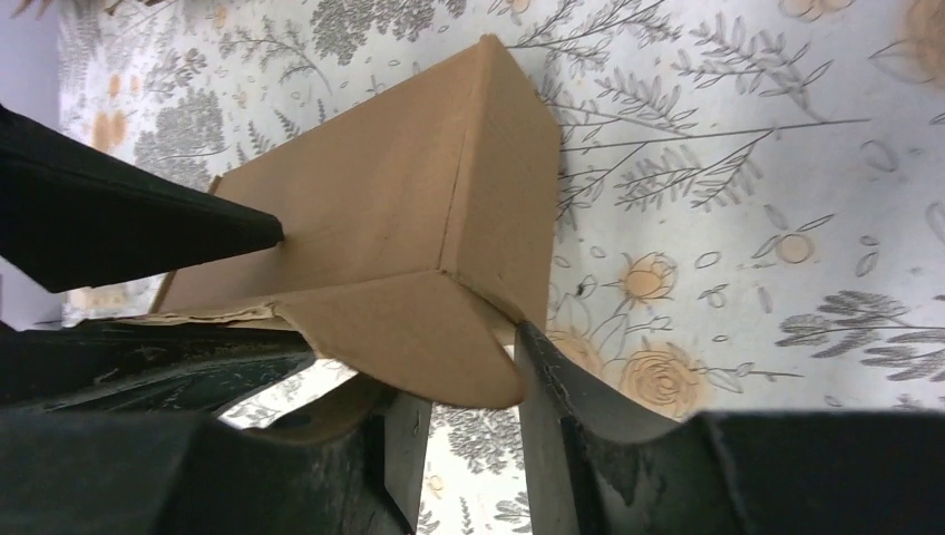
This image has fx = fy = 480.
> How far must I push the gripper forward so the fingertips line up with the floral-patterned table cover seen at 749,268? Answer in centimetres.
About 2.2 centimetres, forward only.
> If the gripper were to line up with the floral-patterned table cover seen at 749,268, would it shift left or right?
Right for the floral-patterned table cover seen at 749,268.
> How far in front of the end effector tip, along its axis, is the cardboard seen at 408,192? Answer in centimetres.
Around 3.3 centimetres forward.
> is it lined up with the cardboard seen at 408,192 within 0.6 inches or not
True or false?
false
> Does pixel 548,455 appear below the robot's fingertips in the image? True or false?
True.
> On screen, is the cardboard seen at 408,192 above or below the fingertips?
In the 2D image, the cardboard seen at 408,192 is above the fingertips.
